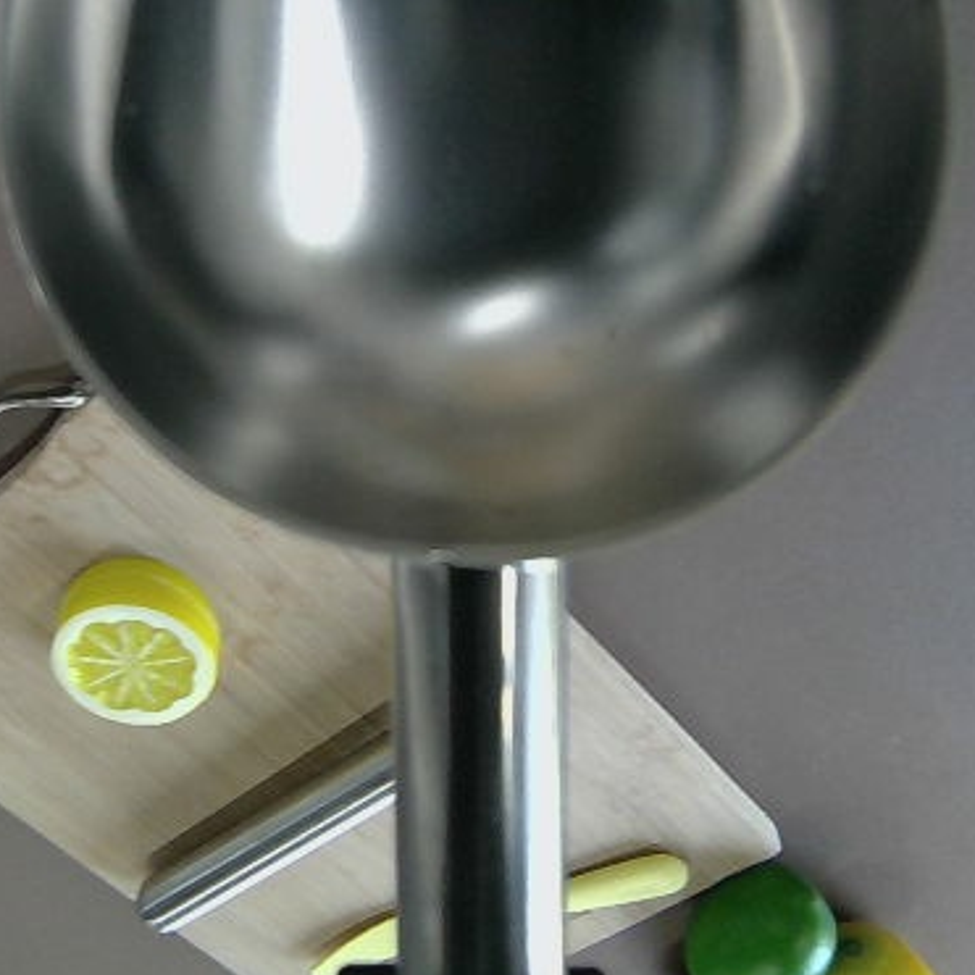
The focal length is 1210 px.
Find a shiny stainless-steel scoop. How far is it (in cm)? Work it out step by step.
Pixel: (471, 101)
Endpoints: (93, 375), (847, 375)
Size in pixels = 847 − 93 = 754 px
Actual size ≈ 7.9 cm
Depth = focal length × actual size / size in pixels = 1210 × 7.9 / 754 = 12.7 cm
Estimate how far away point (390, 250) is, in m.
0.119
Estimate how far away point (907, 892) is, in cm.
52.9
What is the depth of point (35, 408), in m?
0.417
